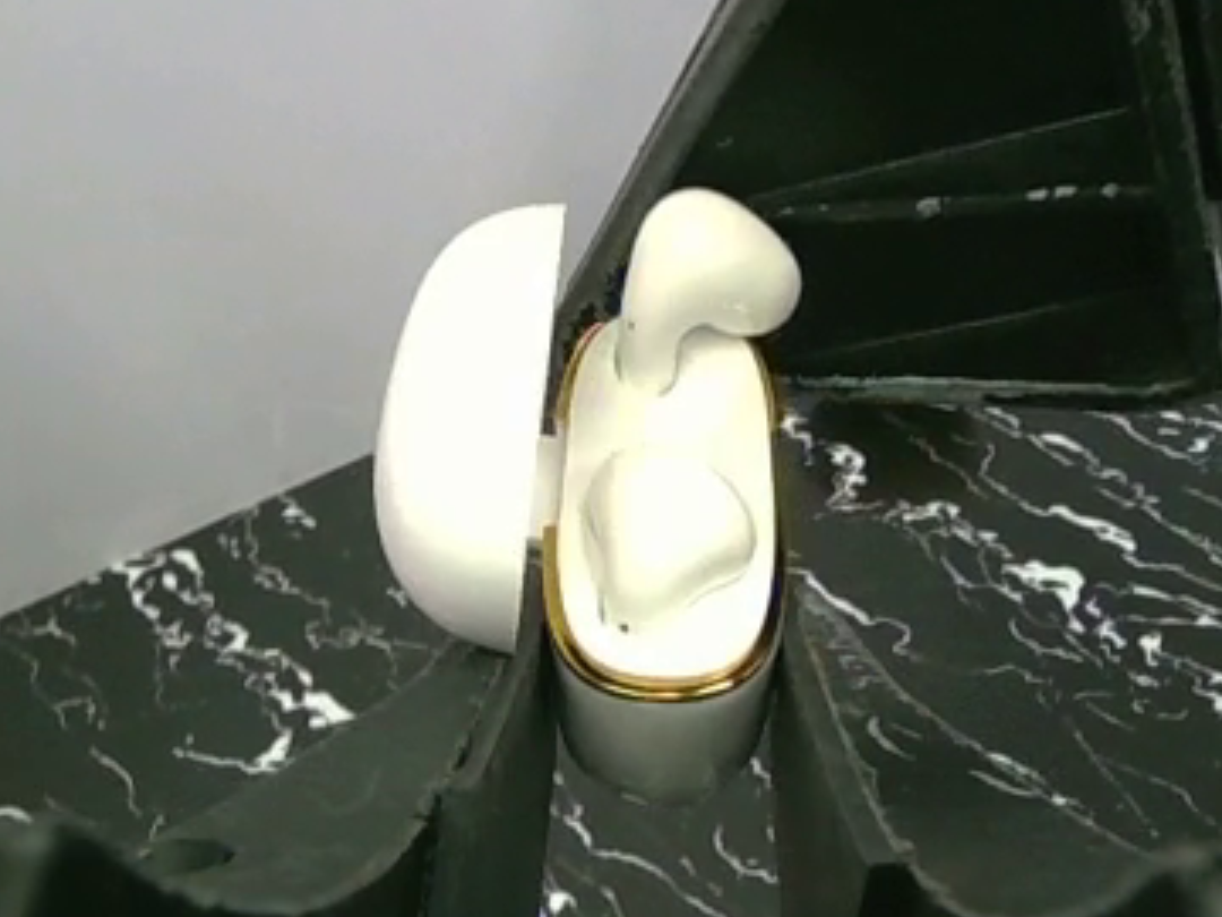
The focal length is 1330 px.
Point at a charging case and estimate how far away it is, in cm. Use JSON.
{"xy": [646, 497], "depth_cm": 12.1}
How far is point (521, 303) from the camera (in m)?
0.130
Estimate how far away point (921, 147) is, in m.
0.129
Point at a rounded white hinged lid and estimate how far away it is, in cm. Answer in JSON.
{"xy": [456, 456], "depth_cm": 11.8}
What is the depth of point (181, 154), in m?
0.650
